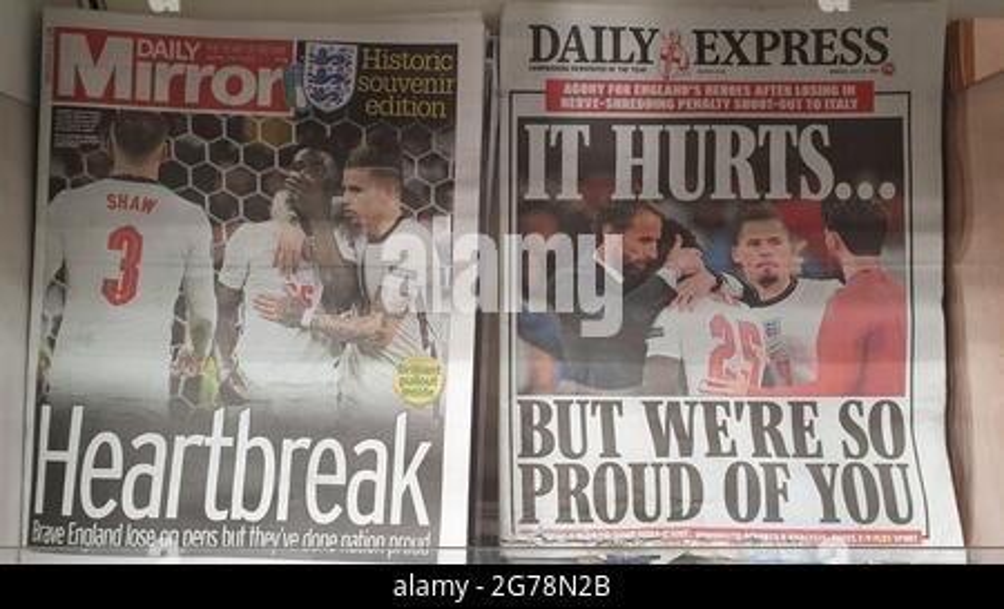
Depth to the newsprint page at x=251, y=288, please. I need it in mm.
approximately 1119 mm
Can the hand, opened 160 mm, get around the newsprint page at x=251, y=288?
nope
